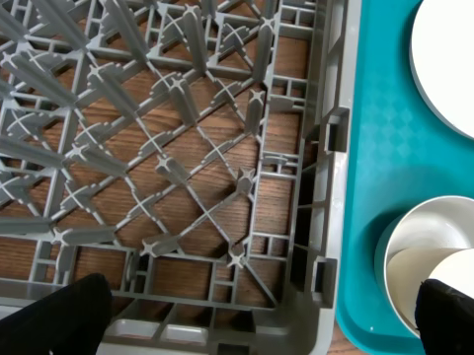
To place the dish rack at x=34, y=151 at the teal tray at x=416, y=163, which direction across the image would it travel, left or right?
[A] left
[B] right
B
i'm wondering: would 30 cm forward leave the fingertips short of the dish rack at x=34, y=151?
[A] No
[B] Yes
A
